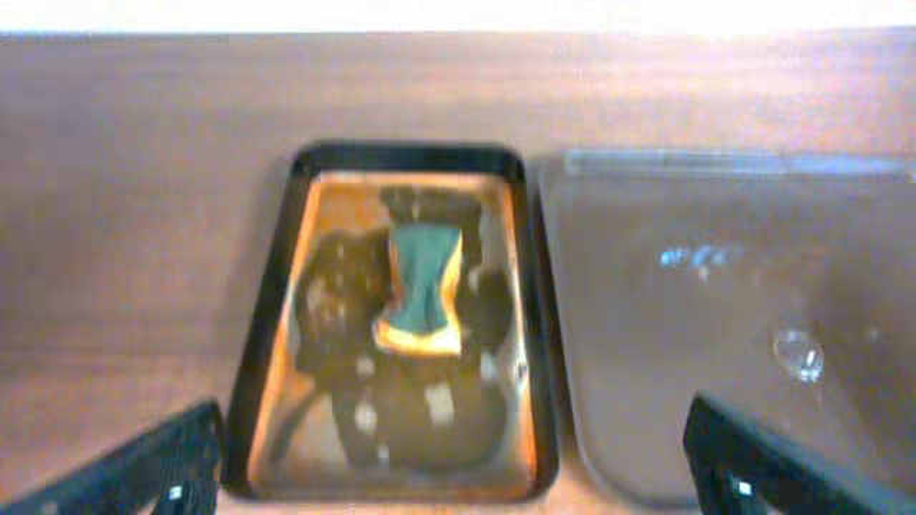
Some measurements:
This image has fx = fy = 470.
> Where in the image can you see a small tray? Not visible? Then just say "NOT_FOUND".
(x=279, y=329)
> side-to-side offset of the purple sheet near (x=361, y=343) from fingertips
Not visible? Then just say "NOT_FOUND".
NOT_FOUND
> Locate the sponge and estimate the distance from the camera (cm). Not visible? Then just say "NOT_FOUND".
(x=424, y=286), 32.6 centimetres
